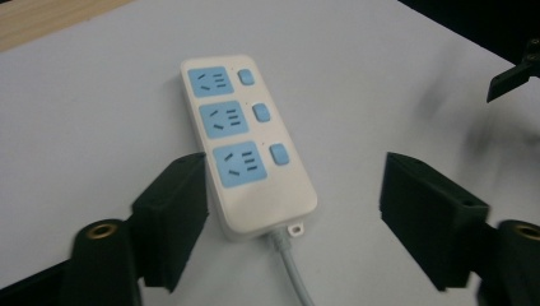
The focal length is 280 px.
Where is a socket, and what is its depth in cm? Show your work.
Pixel: (241, 167)
Endpoints: (218, 169), (260, 158)
Apparent size = sqrt((260 - 218)^2 + (169 - 158)^2) = 43 px
Physical size ≈ 3.3 cm
Depth = focal length * physical size / apparent size = 280 * 3.3 / 43 = 21.5 cm
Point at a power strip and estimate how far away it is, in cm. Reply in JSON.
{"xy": [261, 188], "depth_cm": 20.3}
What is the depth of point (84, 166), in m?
0.211
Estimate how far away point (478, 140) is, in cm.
32.0
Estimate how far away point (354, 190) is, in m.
0.252
